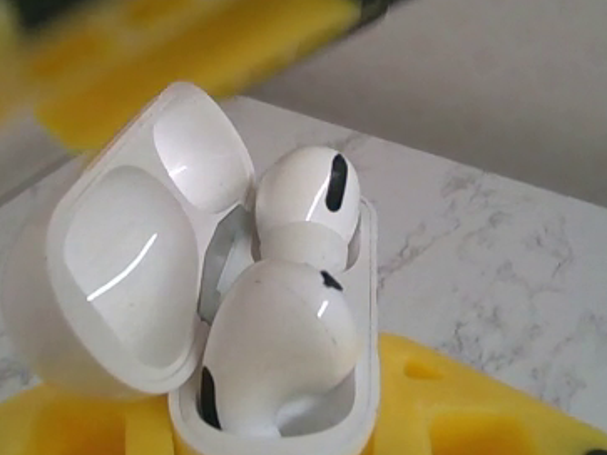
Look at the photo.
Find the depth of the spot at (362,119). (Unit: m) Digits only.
0.771
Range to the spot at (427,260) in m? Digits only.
0.549
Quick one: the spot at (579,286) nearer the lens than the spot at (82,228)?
nope
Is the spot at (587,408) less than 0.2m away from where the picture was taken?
nope
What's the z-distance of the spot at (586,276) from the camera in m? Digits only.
0.537
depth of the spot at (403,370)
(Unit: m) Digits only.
0.079
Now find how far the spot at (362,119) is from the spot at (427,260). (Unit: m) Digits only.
0.273
